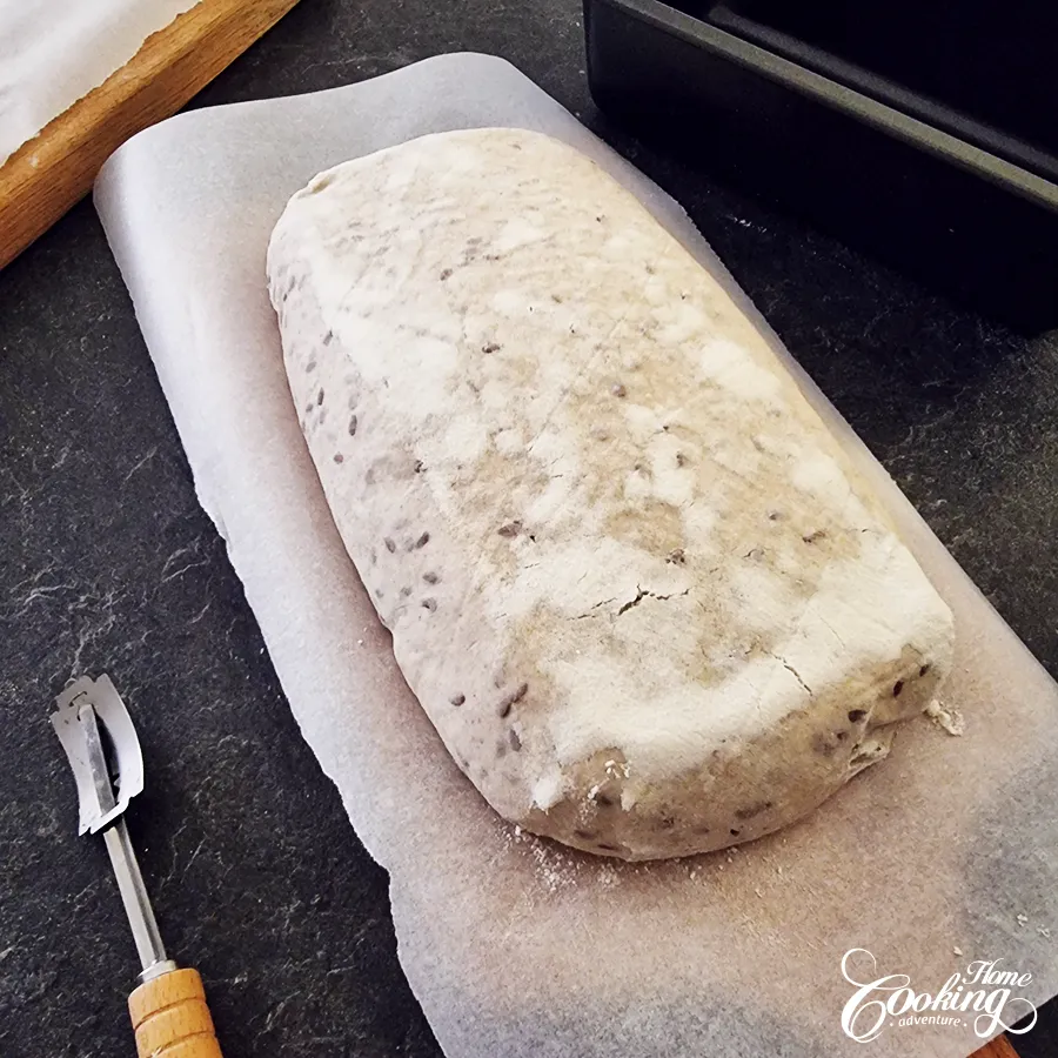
Query: Need to know how much deeper point column 13, row 121 is than the bread dough loaf @ column 591, row 500.
Result: Roughly 110 millimeters farther from the camera.
Query: What is the depth separation between the curved metal blade @ column 89, row 750 and point column 453, row 107, the farther of the two?
Result: It's 92 millimeters farther away.
Query: Is the camera closer to point column 814, row 302 than to the metal shaft of lame @ column 122, row 852?
Result: Nope.
Query: depth from camera for point column 67, row 642
Result: 476 millimeters, roughly.
